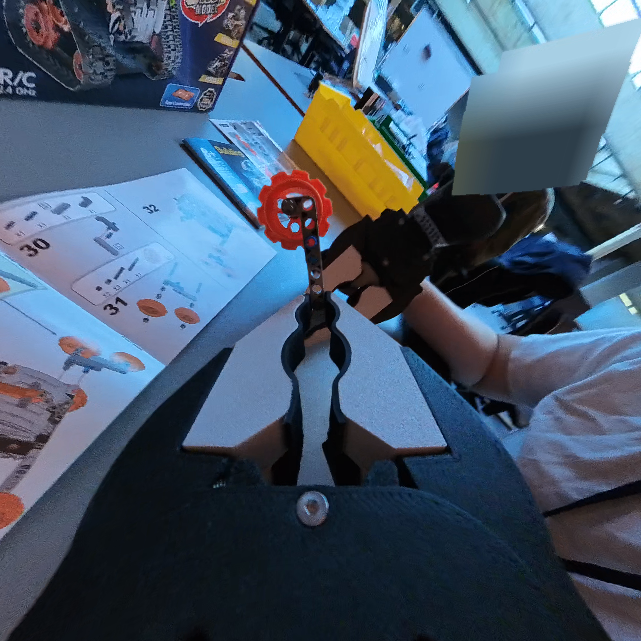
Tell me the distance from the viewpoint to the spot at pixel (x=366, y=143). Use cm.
About 49.3 centimetres.

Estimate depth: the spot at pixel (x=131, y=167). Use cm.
23.2 centimetres.

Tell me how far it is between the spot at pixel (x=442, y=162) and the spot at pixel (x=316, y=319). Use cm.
I get 228.9 centimetres.

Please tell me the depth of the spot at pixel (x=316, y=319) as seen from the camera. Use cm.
Maybe 14.7 centimetres.

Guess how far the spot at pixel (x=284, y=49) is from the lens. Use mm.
It's 4022 millimetres away.

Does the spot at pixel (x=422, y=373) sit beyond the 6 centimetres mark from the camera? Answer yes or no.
yes

